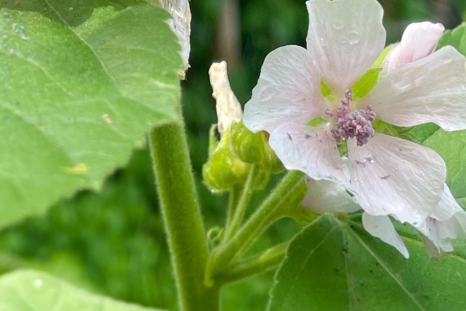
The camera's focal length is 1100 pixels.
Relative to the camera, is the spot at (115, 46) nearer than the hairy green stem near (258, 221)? yes
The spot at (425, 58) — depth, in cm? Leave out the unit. 22.8
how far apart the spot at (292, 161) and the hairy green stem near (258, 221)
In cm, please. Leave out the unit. 3.7
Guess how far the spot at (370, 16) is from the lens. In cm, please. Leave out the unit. 22.7
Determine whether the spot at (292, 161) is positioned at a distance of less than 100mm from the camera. no
